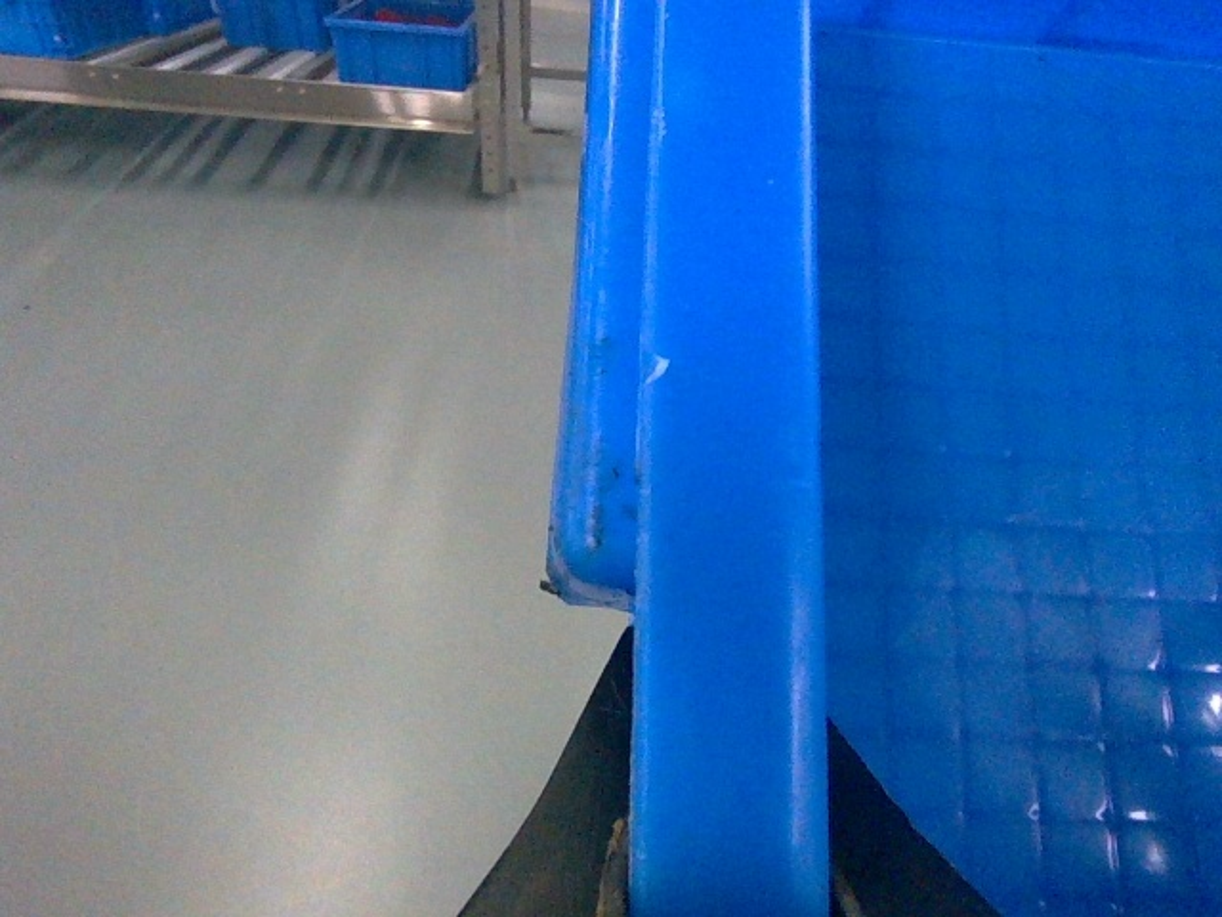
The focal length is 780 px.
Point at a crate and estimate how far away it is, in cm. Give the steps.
Location: (447, 52)
Endpoints: (334, 40), (475, 47)
Apparent size = √((475 - 334)² + (47 - 40)²) = 141 px
True size ≈ 33.3 cm
Distance = focal length × true size / apparent size = 780 × 33.3 / 141 = 184.2 cm
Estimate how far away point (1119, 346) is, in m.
0.251
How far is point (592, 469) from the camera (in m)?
0.076
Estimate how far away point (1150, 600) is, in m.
0.234
